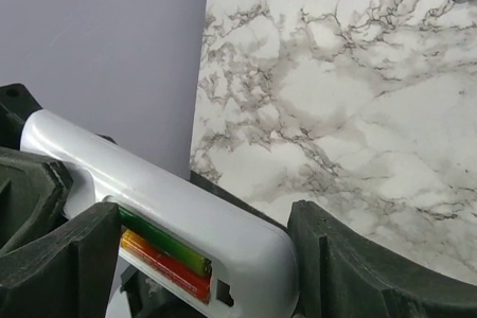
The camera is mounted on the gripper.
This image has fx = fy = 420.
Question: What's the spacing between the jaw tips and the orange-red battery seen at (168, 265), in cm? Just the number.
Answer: 2.2

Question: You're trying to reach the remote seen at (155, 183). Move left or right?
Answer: left

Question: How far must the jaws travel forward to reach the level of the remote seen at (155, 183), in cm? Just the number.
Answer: 0.8

